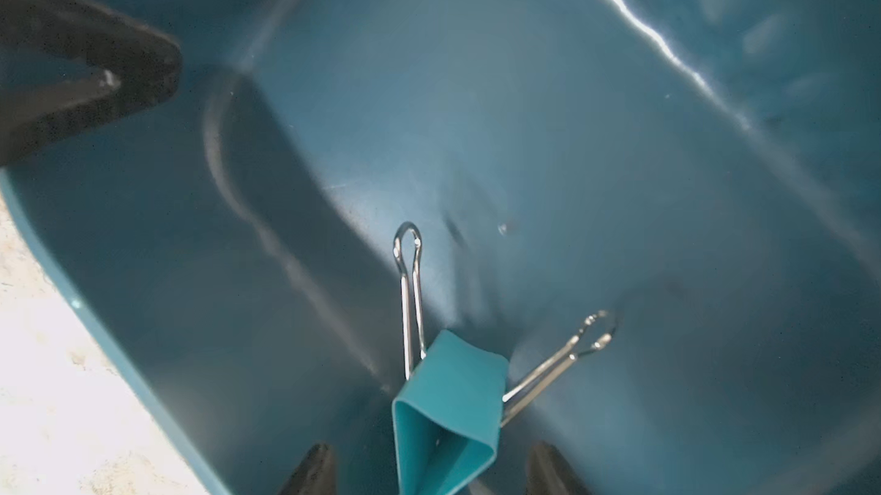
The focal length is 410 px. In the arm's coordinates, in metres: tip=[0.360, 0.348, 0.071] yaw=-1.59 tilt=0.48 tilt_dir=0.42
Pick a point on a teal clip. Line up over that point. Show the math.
Teal clip: pixel (450, 379)
Where the gripper would land: (463, 380)
Error right in the image ≈ 0.000 m
Error up in the image ≈ 0.009 m
Image right, in the arm's axes = (cos(yaw), sin(yaw)) = (cos(-1.59), sin(-1.59)) = (-0.019, -1.000)
Image up, in the arm's axes = (-sin(yaw), cos(yaw)) = (1.000, -0.019)
Move = error right * image right + error up * image up = 0.000 * (-0.019, -1.000) + 0.009 * (1.000, -0.019) = (0.009, 0.000) m
New position = tip + move = (0.360, 0.348) + (0.009, 0.000) = (0.369, 0.348) m
Length of the move = sqrt(0.009^2 + 0.000^2) = 0.009 m
Already lined up (within 0.02 m)? 0.009 < 0.02, so yes
